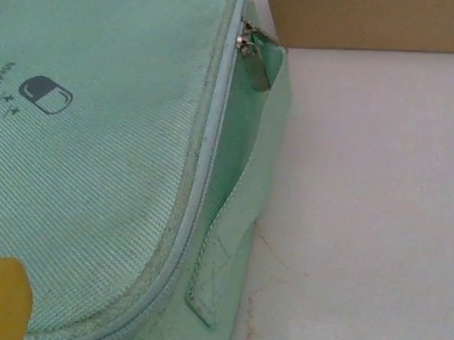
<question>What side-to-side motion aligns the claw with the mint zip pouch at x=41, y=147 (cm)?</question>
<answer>9.9 cm left</answer>
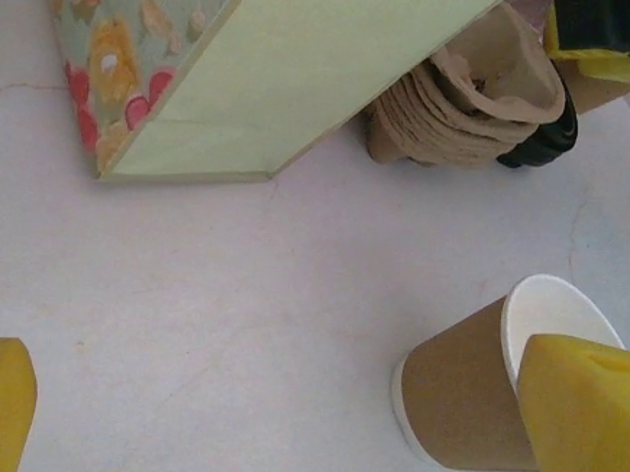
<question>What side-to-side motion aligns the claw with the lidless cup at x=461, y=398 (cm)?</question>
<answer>8.7 cm right</answer>
